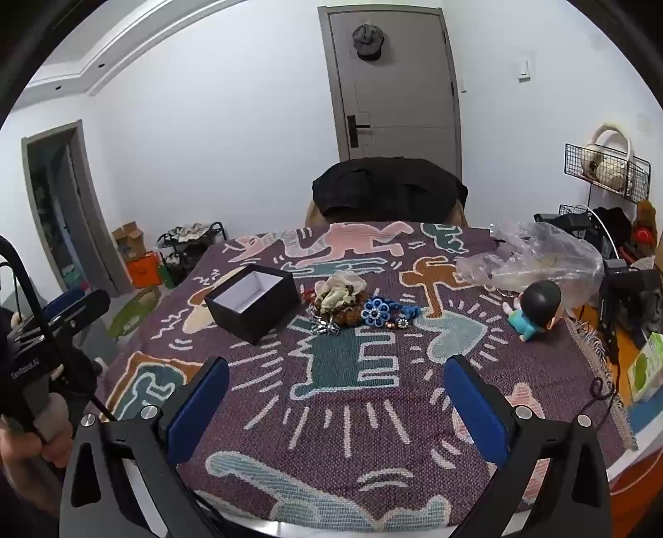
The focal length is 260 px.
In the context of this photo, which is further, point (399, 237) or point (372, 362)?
point (399, 237)

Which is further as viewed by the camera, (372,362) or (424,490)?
(372,362)

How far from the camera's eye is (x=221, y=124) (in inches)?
58.78

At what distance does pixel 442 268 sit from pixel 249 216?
1.777 m

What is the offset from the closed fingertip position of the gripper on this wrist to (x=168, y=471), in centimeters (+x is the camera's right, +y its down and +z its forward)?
(-4.3, 1.0, -8.9)

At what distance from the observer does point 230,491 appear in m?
0.174

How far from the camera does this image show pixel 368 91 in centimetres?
133.8

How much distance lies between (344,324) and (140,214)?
2.569 m

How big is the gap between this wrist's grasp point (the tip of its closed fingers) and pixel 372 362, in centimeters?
19.2

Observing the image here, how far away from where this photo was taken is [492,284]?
13.40 inches

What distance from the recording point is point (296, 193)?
1.800m

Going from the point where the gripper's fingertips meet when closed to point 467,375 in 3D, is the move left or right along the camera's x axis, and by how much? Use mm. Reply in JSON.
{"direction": "right", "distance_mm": 49}

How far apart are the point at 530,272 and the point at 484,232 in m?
0.287

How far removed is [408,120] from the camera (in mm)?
1435

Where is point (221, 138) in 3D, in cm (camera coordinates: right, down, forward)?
(-85.7, -110.1, 155.5)

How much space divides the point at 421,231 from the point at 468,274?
0.214 meters

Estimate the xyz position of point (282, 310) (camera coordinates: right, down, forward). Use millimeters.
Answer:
(-84, 40, 398)

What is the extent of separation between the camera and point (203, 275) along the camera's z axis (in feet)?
1.866

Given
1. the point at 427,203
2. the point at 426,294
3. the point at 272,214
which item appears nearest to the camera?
the point at 426,294

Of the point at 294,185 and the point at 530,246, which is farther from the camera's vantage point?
the point at 294,185

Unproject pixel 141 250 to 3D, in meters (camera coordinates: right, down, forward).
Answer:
(-1.994, -0.357, 2.042)

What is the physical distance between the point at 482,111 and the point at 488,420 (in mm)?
1637

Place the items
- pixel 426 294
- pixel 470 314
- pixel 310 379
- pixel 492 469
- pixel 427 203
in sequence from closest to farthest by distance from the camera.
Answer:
pixel 492 469, pixel 310 379, pixel 470 314, pixel 426 294, pixel 427 203

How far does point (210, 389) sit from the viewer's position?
0.083m

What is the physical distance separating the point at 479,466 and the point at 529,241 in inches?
16.03

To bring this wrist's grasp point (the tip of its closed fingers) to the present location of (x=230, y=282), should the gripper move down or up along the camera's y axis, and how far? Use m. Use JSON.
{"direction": "up", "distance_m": 0.041}

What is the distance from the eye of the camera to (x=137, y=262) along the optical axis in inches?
80.86
